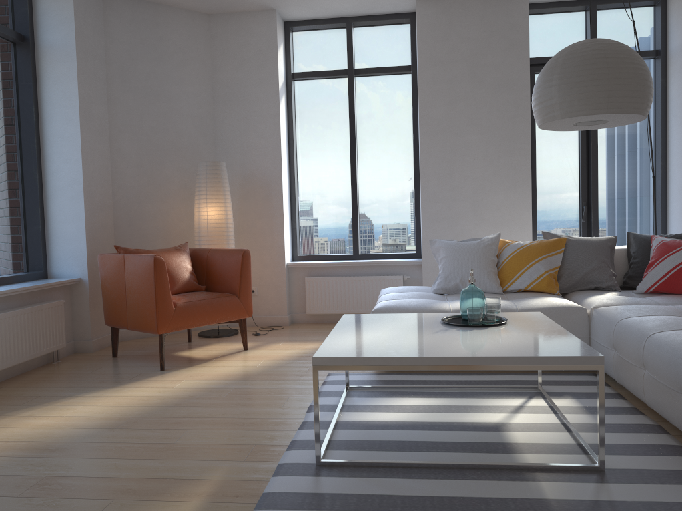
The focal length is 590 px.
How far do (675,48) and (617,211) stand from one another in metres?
1.53

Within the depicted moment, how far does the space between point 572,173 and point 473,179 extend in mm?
1102

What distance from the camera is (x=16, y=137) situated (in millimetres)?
4579

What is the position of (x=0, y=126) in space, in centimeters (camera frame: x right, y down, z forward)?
(-254, -96, 441)

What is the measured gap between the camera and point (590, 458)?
91.0 inches

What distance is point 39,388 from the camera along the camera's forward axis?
366 cm

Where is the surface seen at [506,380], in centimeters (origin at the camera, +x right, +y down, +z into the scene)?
(98, 74, 348)

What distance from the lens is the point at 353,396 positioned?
324cm

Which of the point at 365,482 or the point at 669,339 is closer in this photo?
the point at 365,482

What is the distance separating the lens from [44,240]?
4.70 meters

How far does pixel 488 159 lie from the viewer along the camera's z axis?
539 cm

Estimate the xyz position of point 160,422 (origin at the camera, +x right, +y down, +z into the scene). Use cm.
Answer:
(-90, 83, 295)

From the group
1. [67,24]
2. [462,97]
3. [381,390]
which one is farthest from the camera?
[462,97]

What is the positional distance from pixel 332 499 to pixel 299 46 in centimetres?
497

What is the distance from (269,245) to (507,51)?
2.82m

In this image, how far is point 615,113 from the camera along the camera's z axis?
9.55 ft

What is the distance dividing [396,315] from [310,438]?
3.02 feet

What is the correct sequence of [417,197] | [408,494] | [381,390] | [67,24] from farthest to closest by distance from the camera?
[417,197] → [67,24] → [381,390] → [408,494]

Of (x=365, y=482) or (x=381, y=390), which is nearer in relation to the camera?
(x=365, y=482)

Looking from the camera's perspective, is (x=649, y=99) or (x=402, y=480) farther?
(x=649, y=99)

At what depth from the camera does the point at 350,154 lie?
19.3ft

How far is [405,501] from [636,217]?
4701mm

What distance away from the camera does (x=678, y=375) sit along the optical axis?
94.5 inches
